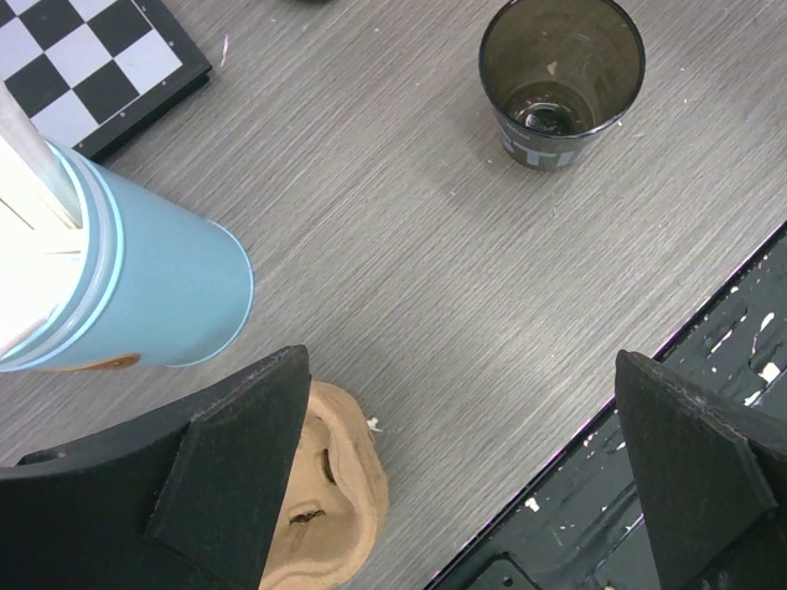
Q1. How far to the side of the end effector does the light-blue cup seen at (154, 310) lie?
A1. 15.7 cm to the left.

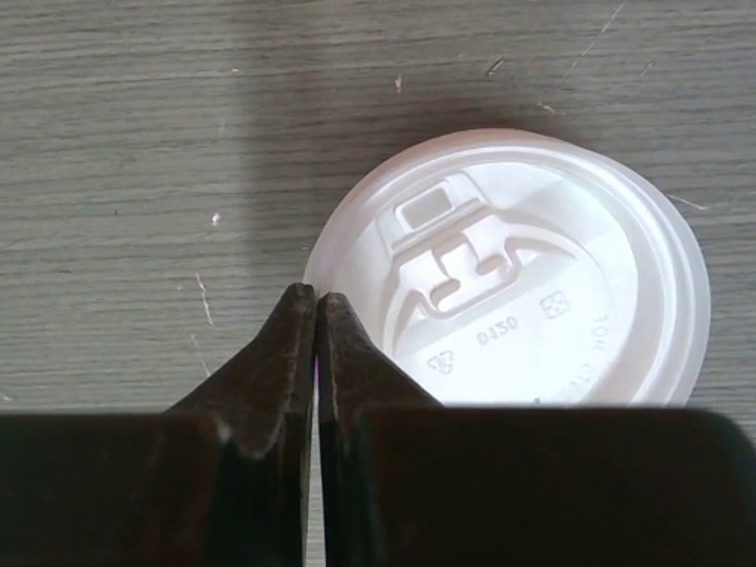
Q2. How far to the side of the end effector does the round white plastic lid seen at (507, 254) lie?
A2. 4.2 cm to the right.

